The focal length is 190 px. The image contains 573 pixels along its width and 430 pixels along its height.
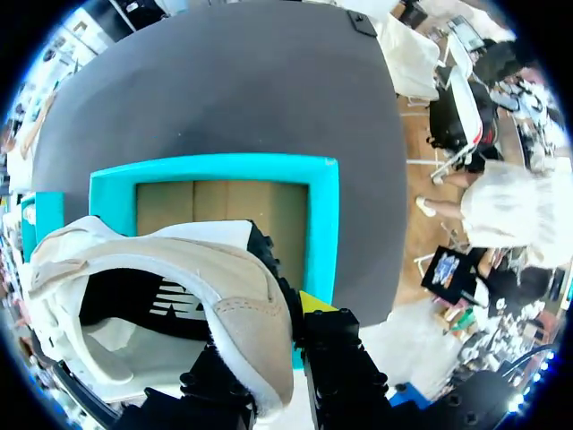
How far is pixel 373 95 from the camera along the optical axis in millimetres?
341

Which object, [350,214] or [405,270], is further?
[405,270]

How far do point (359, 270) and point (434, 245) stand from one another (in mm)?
1412

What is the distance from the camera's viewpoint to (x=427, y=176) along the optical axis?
1181 mm

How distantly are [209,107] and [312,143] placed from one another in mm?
224

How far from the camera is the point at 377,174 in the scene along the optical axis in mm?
354

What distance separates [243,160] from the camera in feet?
0.666

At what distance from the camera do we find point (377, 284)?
373 millimetres

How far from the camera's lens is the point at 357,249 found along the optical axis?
36.2cm

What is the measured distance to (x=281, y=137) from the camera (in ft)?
1.093

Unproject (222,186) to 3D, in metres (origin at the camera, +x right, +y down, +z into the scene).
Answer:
(-0.112, -0.059, 0.326)

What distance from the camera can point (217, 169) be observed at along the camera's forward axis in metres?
0.243

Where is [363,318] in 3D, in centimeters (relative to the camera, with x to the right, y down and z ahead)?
(18.8, 23.4, 37.7)

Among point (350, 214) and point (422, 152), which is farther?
point (422, 152)

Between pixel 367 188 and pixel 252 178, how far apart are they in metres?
0.226

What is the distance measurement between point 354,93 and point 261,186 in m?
0.301

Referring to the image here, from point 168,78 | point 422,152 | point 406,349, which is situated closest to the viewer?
point 168,78

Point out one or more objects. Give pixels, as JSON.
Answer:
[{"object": "dark insole", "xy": [160, 299]}]
